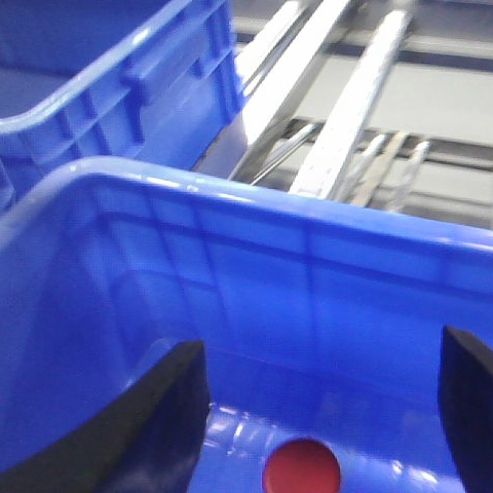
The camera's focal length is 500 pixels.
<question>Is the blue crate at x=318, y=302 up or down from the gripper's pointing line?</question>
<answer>down</answer>
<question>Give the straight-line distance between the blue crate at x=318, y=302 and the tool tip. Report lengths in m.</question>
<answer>0.167 m</answer>
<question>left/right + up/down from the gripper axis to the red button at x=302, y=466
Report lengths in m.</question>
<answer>left: 0.008 m, down: 0.116 m</answer>
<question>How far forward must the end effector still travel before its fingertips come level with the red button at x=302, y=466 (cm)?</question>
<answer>8.8 cm</answer>
